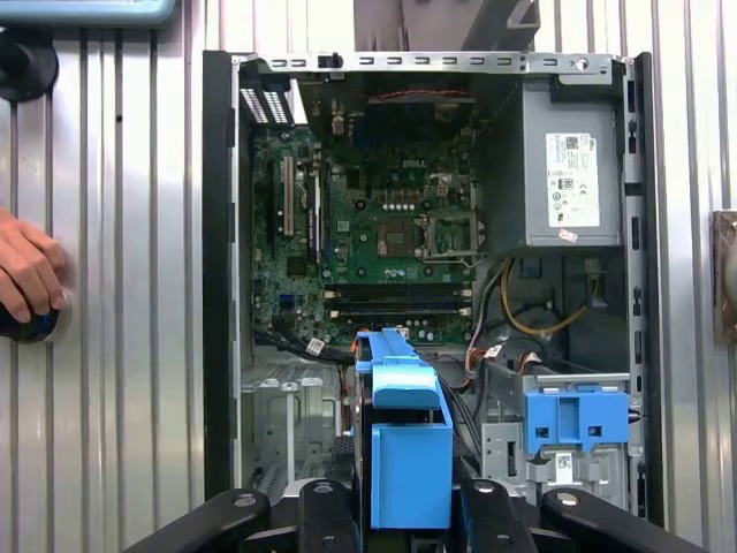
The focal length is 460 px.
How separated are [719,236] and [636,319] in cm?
27.5

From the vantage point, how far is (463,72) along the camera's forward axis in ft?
1.180

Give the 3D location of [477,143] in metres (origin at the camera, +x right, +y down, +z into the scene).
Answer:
(0.125, -0.155, 0.510)

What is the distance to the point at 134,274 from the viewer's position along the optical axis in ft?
1.711

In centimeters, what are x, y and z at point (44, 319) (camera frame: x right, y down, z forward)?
(-34.7, 4.1, 48.7)

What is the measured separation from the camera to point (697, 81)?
1.790 feet

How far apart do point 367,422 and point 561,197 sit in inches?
12.69

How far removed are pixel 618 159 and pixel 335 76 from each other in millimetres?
243

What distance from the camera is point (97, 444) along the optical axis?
0.514 m

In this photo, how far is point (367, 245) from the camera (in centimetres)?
51.0

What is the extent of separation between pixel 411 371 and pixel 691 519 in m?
0.611

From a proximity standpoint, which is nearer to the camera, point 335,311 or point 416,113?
point 416,113

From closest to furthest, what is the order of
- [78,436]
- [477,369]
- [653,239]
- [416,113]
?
1. [653,239]
2. [416,113]
3. [477,369]
4. [78,436]

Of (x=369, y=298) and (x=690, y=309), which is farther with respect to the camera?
(x=690, y=309)

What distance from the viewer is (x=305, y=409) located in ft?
1.702

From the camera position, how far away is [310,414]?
520mm

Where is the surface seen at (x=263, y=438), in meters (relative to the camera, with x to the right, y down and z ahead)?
(-0.116, 0.177, 0.515)

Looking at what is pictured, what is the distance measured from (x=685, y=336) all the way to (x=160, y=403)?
620 mm

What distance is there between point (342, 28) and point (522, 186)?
0.313 metres

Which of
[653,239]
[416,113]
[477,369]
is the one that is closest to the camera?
[653,239]

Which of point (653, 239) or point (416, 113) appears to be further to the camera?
point (416, 113)

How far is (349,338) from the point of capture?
50.5 cm

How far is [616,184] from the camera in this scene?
374mm
